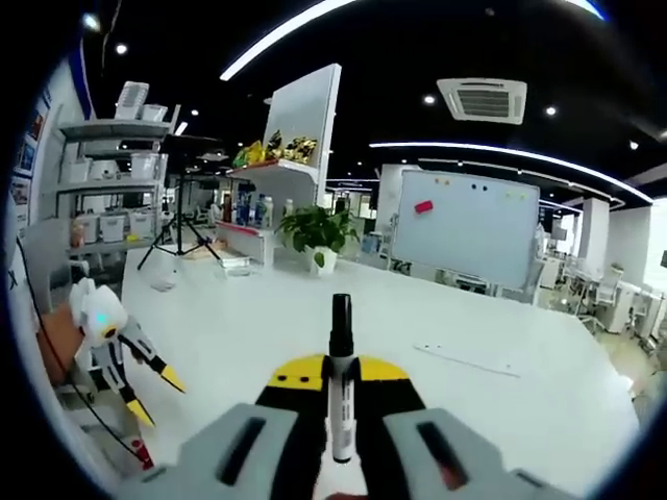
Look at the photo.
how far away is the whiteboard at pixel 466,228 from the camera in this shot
1121 mm.
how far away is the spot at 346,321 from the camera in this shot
110 mm.
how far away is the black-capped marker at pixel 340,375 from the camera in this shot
100 mm.
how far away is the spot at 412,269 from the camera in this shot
3275 mm.
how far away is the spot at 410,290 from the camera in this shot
885 mm.
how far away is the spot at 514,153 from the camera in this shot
2665 mm.
